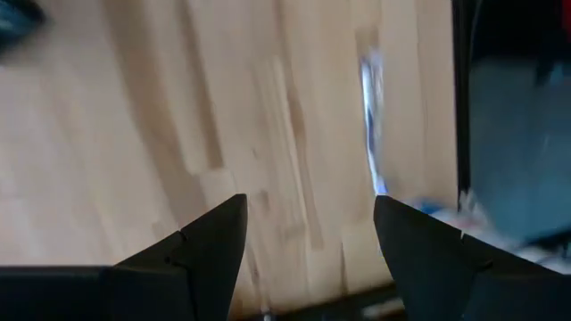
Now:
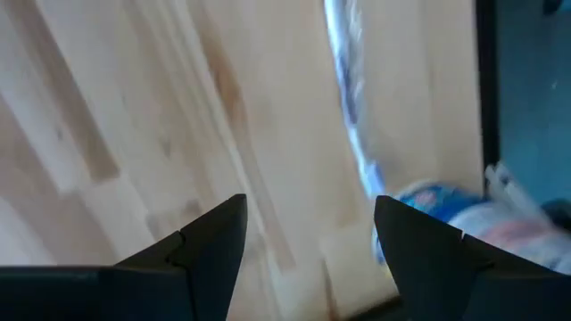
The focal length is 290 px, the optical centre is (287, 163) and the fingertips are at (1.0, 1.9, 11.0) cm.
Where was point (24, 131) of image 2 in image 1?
[177, 131]
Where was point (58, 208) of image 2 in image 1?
[185, 183]
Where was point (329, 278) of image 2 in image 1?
[344, 260]
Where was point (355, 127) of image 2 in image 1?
[373, 155]
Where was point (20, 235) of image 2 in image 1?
[159, 198]
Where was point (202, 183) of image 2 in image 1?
[273, 179]
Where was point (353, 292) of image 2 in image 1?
[361, 272]
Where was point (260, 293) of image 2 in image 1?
[296, 264]
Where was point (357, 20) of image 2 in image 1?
[381, 88]
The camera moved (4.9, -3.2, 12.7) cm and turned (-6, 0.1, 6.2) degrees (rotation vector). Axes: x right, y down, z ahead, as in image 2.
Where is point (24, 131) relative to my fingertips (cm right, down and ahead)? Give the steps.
Same point in image 1: (177, 131)
Lens distortion: small
With the camera's turn undone = (177, 131) rotated by (6, -0.1, -6.2) degrees = (170, 112)
Parallax in x = 170 - 24 = 146 px
Pixels from centre = 170 - 287 = -117 px
Depth = (focal length * move right - pixels from centre * move ahead) / parallax = (290 * 4.9 - (-117) * 12.7) / 146 = (1421 - (-1485.9)) / 146 = 2906.9 / 146 = 19.9 cm
Right of the camera ≈ -18.3 cm
Down from the camera ≈ -2.2 cm
From the fingertips = (right, down, depth) - fingertips = (-18.3, -2.2, 19.9) - (1.0, 1.9, 11.0) = (-19.3, -4.1, 8.9) cm
Is that point where the fingertips would close? no
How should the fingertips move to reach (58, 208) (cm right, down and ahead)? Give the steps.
Same point in image 1: (185, 183)
Lens distortion: small
With the camera's turn undone = (185, 183) rotated by (6, -0.1, -6.2) degrees = (186, 164)
Parallax in x = 186 - 58 = 128 px
Pixels from centre = 186 - 287 = -101 px
Depth = (focal length * move right - pixels from centre * move ahead) / parallax = (290 * 4.9 - (-101) * 12.7) / 128 = (1421 - (-1282.7)) / 128 = 2703.7 / 128 = 21.1 cm
Right of the camera ≈ -16.9 cm
Down from the camera ≈ 3.3 cm
From the fingertips = (right, down, depth) - fingertips = (-16.9, 3.3, 21.1) - (1.0, 1.9, 11.0) = (-17.9, 1.4, 10.1) cm
Is that point where the fingertips would close? no
